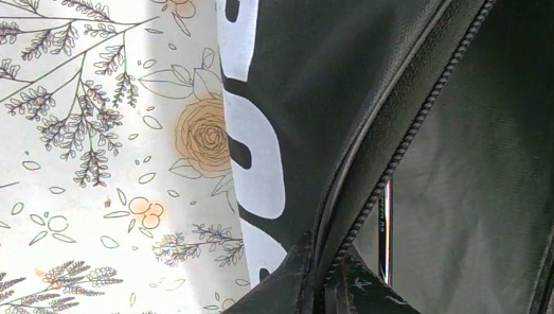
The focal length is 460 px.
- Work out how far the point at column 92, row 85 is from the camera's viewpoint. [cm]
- about 22.9 centimetres
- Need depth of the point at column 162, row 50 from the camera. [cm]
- about 23.7 centimetres
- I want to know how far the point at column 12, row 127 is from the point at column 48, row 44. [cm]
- about 4.1 centimetres
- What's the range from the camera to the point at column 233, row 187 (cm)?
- about 24.9 centimetres
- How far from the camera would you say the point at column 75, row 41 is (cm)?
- about 22.7 centimetres
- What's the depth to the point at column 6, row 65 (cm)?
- about 22.0 centimetres
